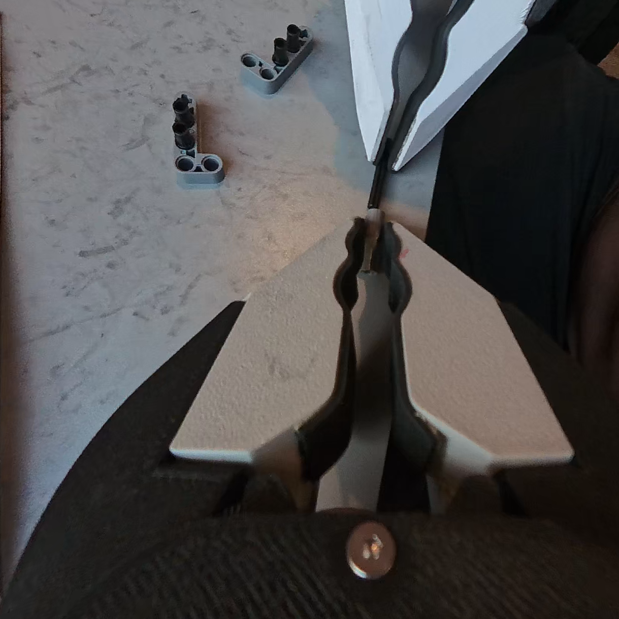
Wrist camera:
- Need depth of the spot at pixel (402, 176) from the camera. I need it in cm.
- 15 cm
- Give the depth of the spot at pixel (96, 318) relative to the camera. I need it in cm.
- 14 cm
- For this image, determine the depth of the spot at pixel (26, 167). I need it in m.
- 0.14 m
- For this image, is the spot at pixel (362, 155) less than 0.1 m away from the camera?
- No
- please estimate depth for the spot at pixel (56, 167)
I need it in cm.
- 14 cm
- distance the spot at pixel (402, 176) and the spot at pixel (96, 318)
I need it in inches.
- 5 in
